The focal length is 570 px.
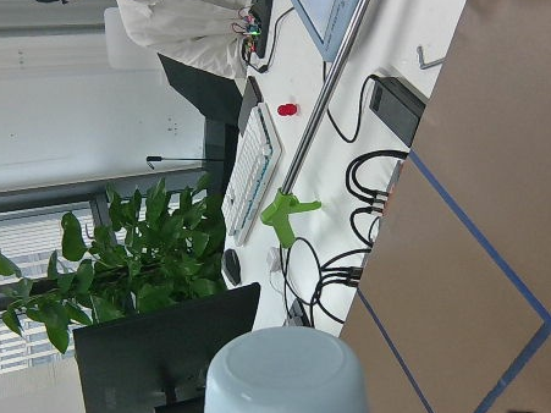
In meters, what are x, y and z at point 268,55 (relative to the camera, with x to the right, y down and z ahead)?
(-0.015, -0.302, 1.145)

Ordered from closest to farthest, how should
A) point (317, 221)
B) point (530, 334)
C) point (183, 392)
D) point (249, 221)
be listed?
point (530, 334) < point (317, 221) < point (183, 392) < point (249, 221)

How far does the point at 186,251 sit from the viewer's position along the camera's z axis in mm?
2939

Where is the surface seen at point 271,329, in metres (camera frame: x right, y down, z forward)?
(-0.001, 0.047, 0.218)

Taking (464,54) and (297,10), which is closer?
(464,54)

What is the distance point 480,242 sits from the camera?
541mm

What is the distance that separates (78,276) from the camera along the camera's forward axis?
9.234 ft

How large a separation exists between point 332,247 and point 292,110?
0.265 meters

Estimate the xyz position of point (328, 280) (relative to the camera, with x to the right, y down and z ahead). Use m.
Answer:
(0.084, 0.119, 0.907)

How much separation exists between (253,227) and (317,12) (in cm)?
64.3

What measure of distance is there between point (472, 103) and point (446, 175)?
81 millimetres

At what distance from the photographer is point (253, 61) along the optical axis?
3.992ft

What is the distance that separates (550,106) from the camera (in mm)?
443

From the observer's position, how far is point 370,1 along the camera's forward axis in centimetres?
75.3

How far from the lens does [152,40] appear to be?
4.779ft

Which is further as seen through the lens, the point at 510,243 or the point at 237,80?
the point at 237,80

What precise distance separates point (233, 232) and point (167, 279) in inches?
59.81

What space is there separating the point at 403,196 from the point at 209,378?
0.484 meters

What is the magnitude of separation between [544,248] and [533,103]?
0.394 feet

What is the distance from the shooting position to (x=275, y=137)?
3.774 ft

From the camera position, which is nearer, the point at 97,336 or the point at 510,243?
the point at 510,243

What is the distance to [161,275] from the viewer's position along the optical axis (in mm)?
2914

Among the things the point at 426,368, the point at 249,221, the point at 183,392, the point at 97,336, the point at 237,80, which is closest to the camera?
the point at 426,368
